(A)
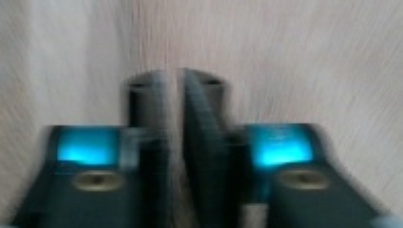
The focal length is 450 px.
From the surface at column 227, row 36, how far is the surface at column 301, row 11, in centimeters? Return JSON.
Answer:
{"estimate_cm": 3.7}
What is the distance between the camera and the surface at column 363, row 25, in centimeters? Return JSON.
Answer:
{"estimate_cm": 21.2}
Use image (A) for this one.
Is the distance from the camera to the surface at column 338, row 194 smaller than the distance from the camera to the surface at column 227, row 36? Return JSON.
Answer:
{"estimate": true}
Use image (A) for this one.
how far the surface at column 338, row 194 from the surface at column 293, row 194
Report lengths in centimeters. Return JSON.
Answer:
{"estimate_cm": 0.7}
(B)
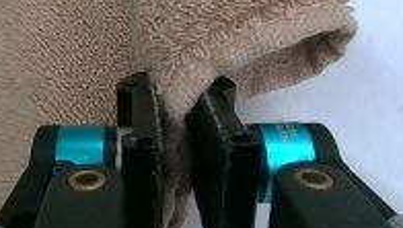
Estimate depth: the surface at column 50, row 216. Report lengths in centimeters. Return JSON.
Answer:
{"estimate_cm": 6.1}
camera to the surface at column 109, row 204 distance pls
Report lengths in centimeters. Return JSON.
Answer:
{"estimate_cm": 6.4}
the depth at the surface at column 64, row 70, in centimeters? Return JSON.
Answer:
{"estimate_cm": 14.0}
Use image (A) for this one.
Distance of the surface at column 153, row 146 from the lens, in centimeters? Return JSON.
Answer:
{"estimate_cm": 8.3}
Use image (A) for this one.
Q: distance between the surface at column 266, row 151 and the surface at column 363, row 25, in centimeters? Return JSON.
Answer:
{"estimate_cm": 14.8}
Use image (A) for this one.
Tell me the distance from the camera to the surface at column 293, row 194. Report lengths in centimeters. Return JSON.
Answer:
{"estimate_cm": 7.2}
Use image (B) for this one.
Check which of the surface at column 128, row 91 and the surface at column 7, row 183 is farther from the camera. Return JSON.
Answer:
{"estimate": "surface at column 7, row 183"}
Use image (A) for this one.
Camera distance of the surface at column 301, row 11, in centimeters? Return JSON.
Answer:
{"estimate_cm": 21.7}
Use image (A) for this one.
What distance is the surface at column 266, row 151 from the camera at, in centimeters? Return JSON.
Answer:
{"estimate_cm": 8.4}
